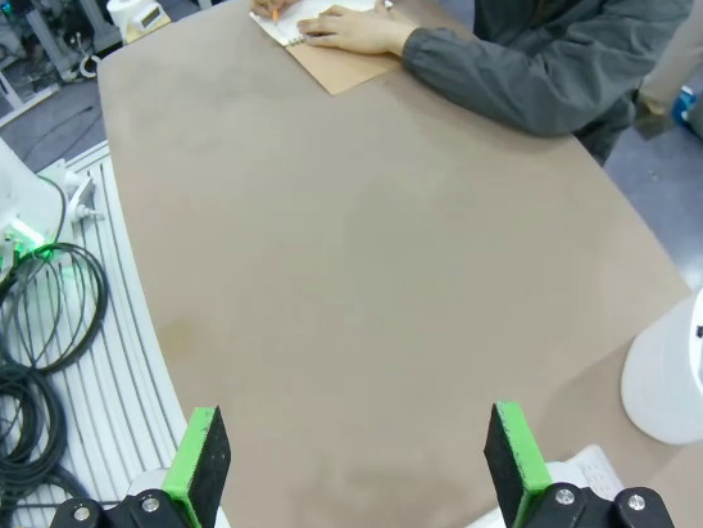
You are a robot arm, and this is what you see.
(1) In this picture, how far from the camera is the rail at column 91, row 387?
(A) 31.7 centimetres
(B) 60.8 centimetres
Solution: (B)
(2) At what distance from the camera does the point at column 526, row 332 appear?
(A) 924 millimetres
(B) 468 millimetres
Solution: (B)
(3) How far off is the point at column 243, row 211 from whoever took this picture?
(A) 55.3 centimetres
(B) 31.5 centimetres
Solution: (A)
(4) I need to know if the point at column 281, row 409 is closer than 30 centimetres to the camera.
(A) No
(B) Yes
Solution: (A)
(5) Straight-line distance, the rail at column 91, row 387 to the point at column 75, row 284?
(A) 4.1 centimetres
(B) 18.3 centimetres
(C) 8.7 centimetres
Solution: (B)
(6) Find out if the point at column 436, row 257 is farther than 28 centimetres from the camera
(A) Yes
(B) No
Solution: (A)
